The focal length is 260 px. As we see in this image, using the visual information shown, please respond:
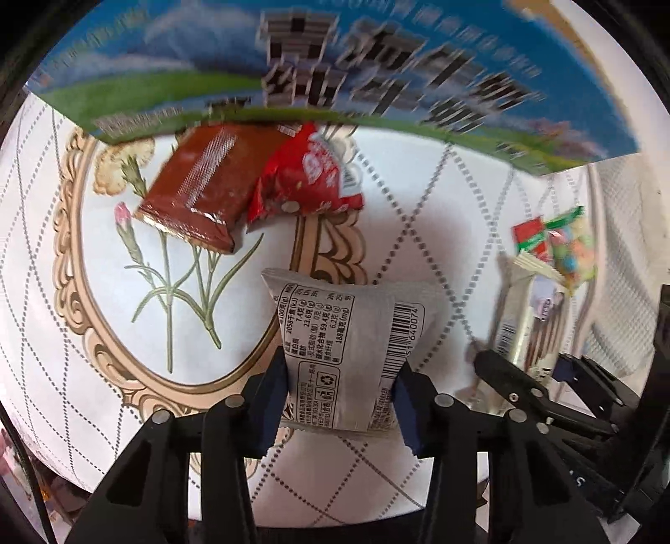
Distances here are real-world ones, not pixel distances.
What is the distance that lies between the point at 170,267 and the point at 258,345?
0.07m

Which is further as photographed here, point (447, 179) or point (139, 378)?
point (447, 179)

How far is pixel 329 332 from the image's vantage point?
10.1 cm

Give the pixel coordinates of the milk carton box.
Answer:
(201, 71)

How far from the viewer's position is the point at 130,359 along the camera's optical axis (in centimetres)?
11.9

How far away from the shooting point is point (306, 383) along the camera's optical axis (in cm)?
10.6

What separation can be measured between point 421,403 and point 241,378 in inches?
3.90

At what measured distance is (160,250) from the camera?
0.399 ft

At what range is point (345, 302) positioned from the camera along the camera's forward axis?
0.10m

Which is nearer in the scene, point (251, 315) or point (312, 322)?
point (312, 322)

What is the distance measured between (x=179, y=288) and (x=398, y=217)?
13.4 centimetres

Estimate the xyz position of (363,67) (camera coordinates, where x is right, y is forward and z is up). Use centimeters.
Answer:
(1.2, 8.6, 9.7)

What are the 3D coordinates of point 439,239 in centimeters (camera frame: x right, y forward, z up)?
(6.5, 15.3, 2.7)

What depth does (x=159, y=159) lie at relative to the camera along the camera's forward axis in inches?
4.83

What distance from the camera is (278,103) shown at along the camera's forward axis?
117 mm

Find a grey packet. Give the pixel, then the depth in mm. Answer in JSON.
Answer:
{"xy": [348, 347], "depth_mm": 101}

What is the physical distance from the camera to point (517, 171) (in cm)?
17.3
